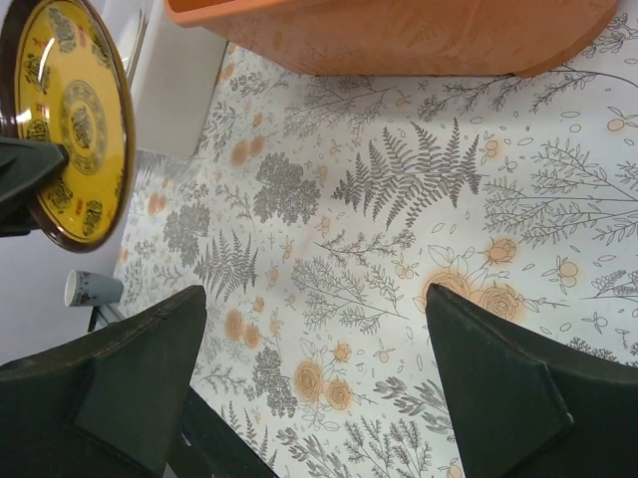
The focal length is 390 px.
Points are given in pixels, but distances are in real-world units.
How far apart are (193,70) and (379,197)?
0.400m

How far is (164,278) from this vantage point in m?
0.658

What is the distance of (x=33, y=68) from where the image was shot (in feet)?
0.806

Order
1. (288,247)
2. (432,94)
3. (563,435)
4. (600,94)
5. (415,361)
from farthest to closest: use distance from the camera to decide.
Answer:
(288,247), (432,94), (415,361), (600,94), (563,435)

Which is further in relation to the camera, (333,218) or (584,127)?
(333,218)

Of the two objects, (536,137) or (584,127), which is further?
(536,137)

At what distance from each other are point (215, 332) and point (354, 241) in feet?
0.835

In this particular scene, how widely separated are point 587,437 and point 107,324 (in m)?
0.905

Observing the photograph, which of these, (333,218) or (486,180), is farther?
(333,218)

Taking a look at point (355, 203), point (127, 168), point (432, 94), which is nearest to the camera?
point (127, 168)

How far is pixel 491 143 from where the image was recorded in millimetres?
303

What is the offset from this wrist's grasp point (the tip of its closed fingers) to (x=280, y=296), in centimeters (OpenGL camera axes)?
(-4.3, -4.1, -29.7)

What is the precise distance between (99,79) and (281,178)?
0.901 feet

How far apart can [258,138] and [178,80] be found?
0.171 meters

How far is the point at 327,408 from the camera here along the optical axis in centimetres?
37.4

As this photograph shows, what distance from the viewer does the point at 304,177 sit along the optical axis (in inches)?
17.66

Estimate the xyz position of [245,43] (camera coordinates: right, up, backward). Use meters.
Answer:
(-0.072, 0.195, -0.378)

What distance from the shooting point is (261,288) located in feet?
1.548

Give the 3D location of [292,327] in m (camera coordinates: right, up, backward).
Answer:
(-0.029, -0.091, -0.426)

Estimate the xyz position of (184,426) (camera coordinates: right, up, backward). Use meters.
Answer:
(-0.188, -0.257, -0.544)

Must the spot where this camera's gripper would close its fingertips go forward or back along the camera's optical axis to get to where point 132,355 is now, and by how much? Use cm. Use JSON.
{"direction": "back", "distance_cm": 5.9}

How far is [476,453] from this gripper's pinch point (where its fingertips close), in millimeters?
73

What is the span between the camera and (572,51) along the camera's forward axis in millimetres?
263

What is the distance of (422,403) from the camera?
310mm

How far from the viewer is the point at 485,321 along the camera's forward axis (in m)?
0.104

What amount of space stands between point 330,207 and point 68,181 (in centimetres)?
23.7

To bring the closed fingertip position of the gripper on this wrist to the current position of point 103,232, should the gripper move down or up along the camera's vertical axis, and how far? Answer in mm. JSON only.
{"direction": "up", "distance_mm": 25}
